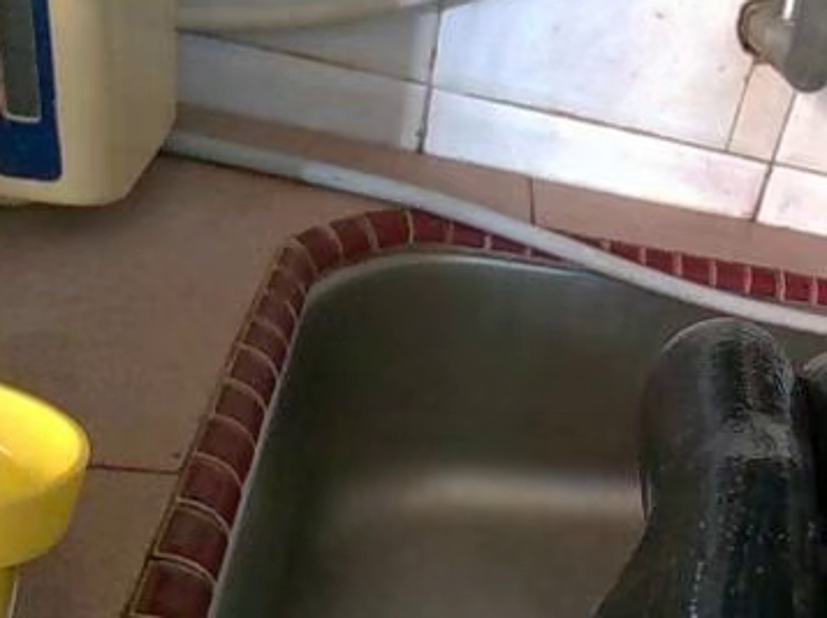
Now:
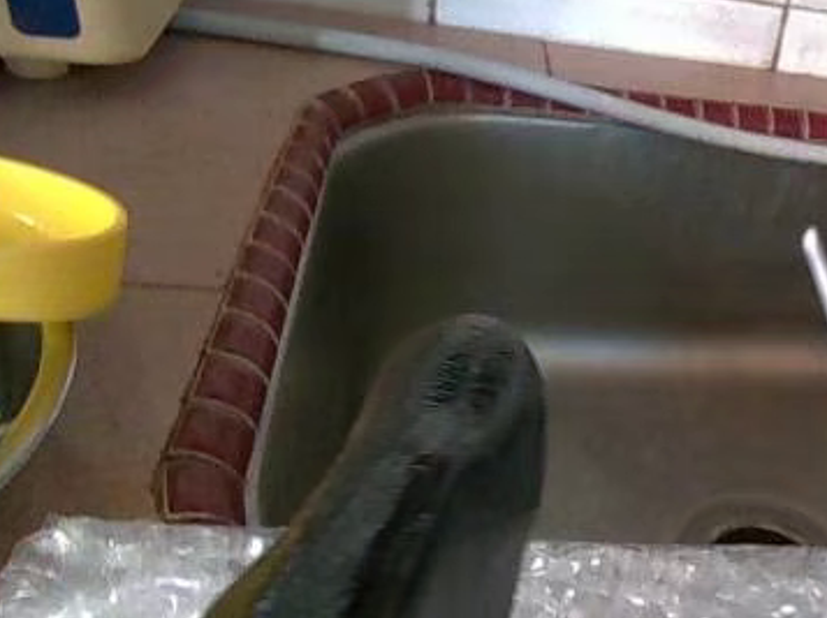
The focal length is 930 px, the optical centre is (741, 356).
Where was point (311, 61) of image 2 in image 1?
[294, 191]
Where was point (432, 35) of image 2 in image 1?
[418, 168]
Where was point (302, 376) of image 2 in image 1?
[250, 555]
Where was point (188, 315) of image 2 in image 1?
[139, 506]
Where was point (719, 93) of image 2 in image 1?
[698, 247]
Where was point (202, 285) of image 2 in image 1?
[157, 469]
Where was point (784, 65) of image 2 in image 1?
[763, 218]
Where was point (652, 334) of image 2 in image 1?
[609, 476]
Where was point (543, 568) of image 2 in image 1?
out of view
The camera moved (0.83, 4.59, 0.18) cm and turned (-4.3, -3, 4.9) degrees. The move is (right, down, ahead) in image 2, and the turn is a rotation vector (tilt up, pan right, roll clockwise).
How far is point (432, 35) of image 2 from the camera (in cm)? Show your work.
Match in image 1: (418, 168)
Lens distortion: small
With the camera's turn undone = (418, 168) rotated by (4.3, 3, -4.9) degrees = (449, 125)
Shift in y = 125 - 35 = 90 px
Pixels from centre = 125 - 356 = -231 px
Depth = (focal length * move down - pixels from centre * move ahead) / shift = (930 * 4.59 - (-231) * 0.18) / 90 = (4268.7 - (-41.58)) / 90 = 4310.28 / 90 = 47.9 cm
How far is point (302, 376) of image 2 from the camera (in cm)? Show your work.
Match in image 1: (250, 555)
Lens distortion: small
With the camera's turn undone = (250, 555) rotated by (4.3, 3, -4.9) degrees = (332, 516)
Shift in y = 516 - 376 = 140 px
Pixels from centre = 516 - 356 = 160 px
Depth = (focal length * move down - pixels from centre * move ahead) / shift = (930 * 4.59 - 160 * 0.18) / 140 = (4268.7 - 28.8) / 140 = 4239.9 / 140 = 30.3 cm
